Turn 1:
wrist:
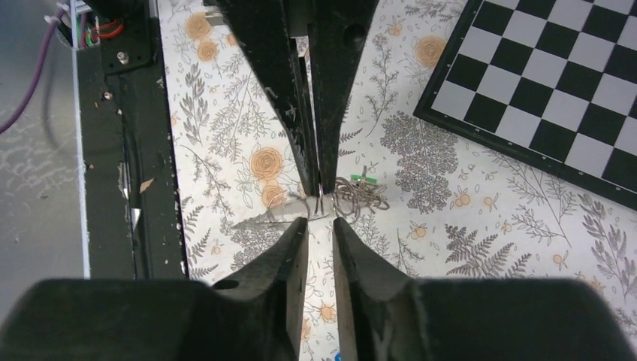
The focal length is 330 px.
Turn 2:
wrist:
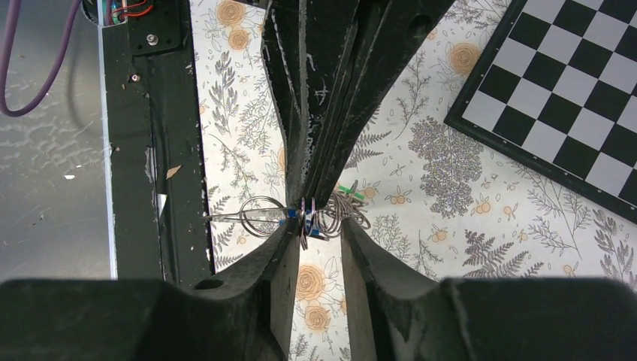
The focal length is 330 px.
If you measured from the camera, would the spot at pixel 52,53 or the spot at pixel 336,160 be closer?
The spot at pixel 336,160

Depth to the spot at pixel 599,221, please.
356 mm

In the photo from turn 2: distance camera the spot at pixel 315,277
378 mm

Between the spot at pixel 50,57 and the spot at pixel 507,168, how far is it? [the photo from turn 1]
613 mm

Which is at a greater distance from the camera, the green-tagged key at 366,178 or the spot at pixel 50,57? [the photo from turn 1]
The spot at pixel 50,57

